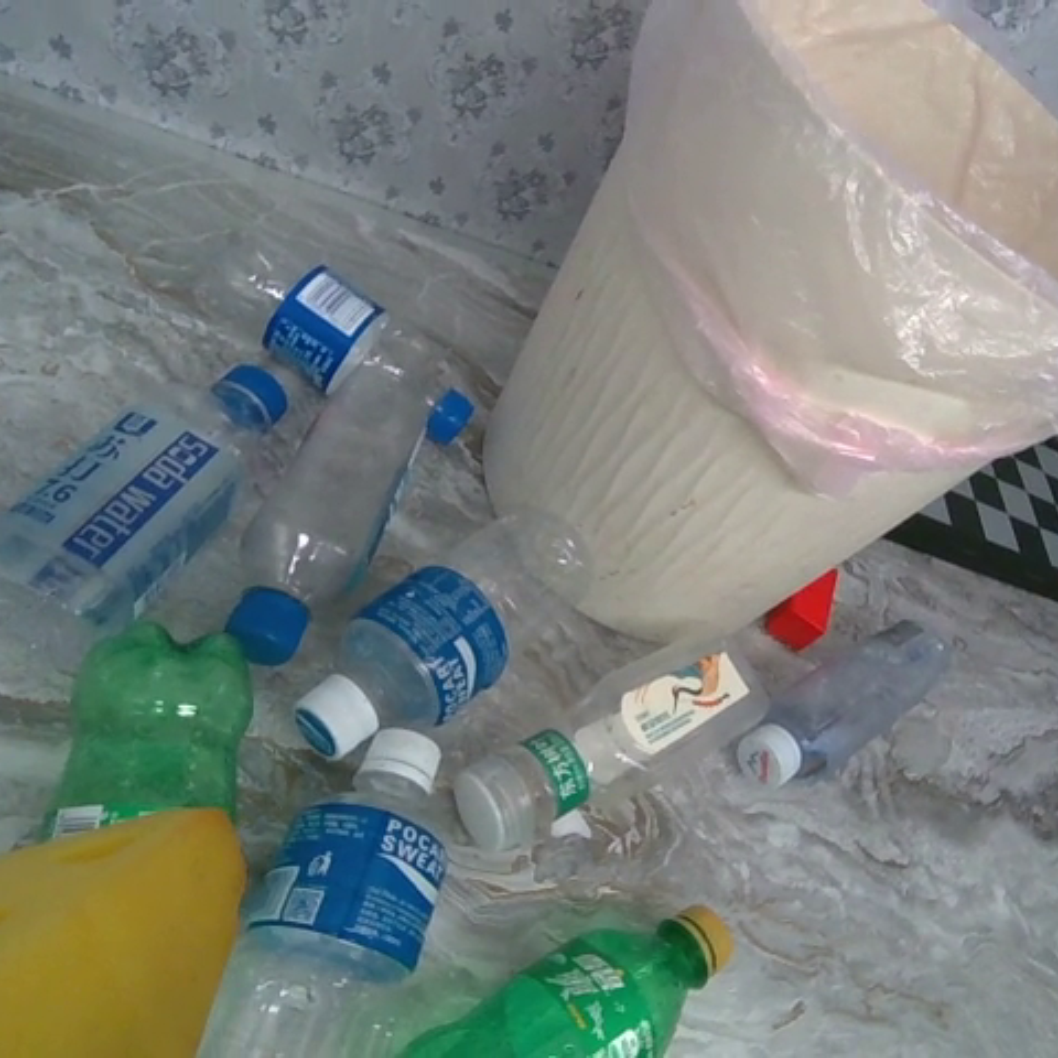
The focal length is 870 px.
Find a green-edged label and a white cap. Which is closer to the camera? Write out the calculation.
Green-edged label: at (554, 750), depth: about 39.3 cm
White cap: at (770, 754), depth: about 46.6 cm
Comparison: 39.3 < 46.6
Closer: green-edged label
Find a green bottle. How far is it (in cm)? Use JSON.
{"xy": [164, 706], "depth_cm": 31.0}
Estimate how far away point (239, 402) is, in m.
0.416
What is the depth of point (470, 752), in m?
0.423
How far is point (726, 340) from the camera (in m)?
0.340
